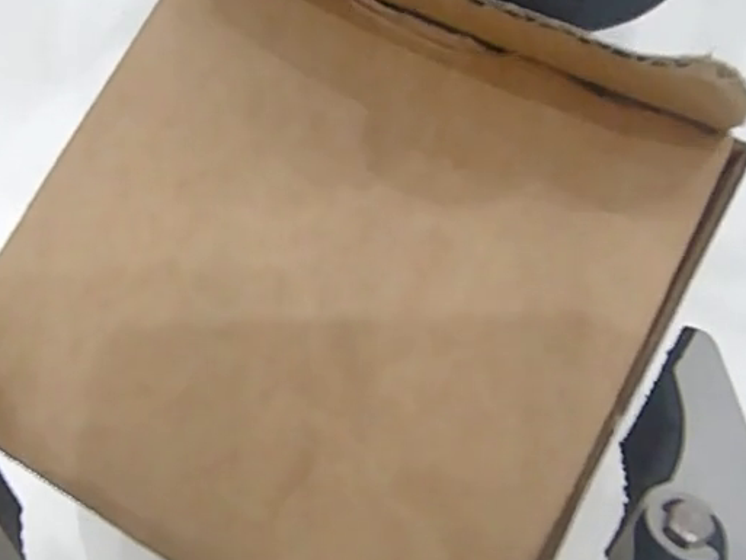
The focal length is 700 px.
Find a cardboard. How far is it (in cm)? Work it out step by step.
Position in the image: (348, 274)
Edges: (70, 141), (619, 416)
Size in the image = √((619 - 70)² + (416 - 141)²) = 614 px
Physical size ≈ 8.0 cm
Distance = focal length × physical size / size in the image = 700 × 8.0 / 614 = 9.1 cm
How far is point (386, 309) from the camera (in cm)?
8.6
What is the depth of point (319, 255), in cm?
8.9
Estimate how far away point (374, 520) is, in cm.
7.9
